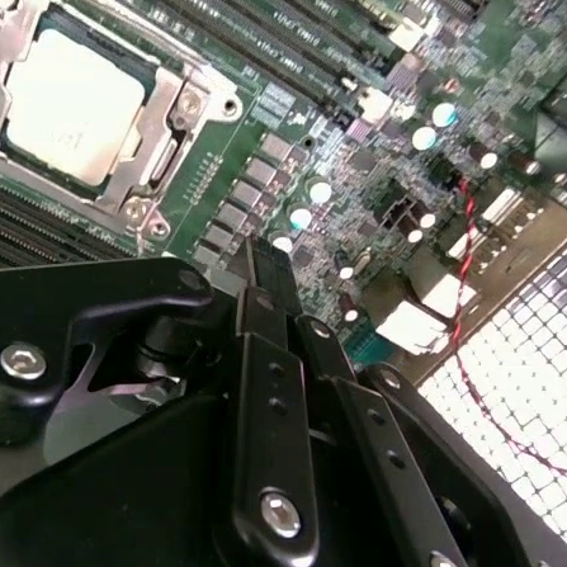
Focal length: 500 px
<question>Quick check: width of the cpu at [70, 105]?</question>
<answer>4.3 centimetres.</answer>
